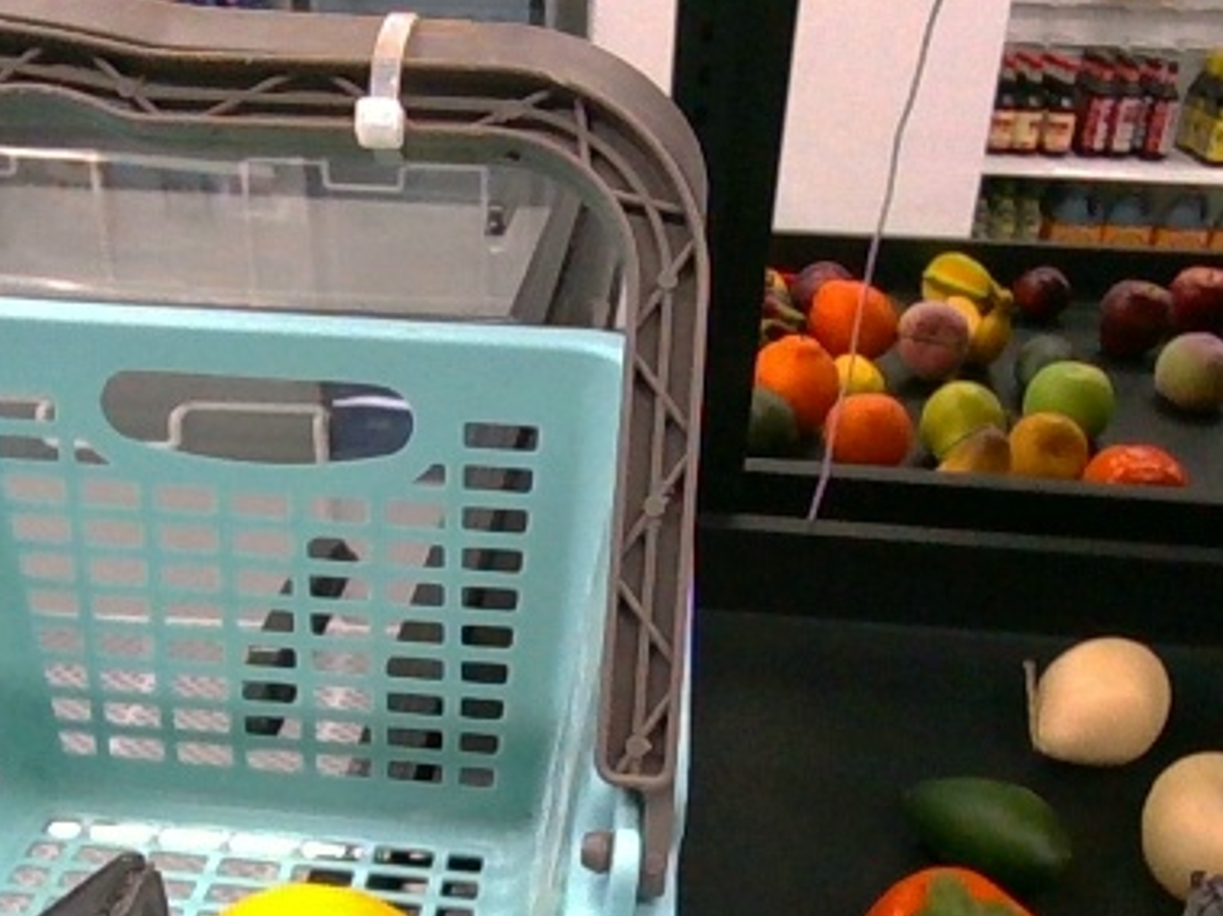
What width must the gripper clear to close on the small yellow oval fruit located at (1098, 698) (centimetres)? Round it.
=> 8 centimetres
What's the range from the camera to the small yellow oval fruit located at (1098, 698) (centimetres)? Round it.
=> 79 centimetres
